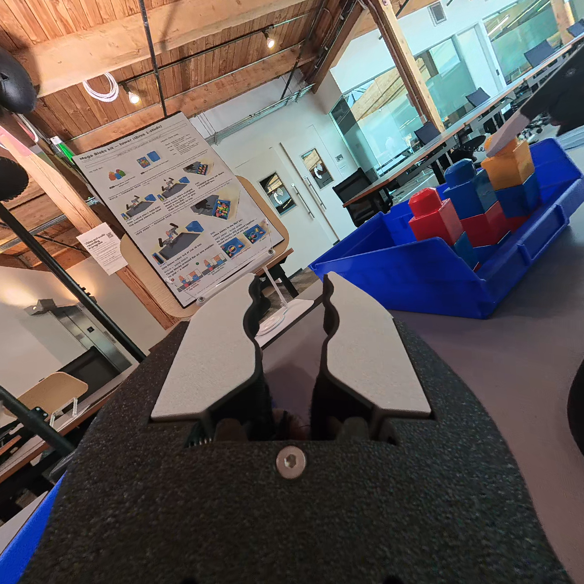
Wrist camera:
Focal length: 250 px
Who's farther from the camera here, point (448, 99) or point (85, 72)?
Point (448, 99) is more distant.

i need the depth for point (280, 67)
Depth: 4.37 m.

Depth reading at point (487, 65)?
Roughly 4.97 m from the viewpoint.

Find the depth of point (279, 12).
Maybe 3.55 m.

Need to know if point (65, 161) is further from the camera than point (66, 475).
Yes.

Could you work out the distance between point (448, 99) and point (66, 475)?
Estimated: 6.80 m.

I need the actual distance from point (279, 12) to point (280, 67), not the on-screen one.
Roughly 0.82 m in a straight line.

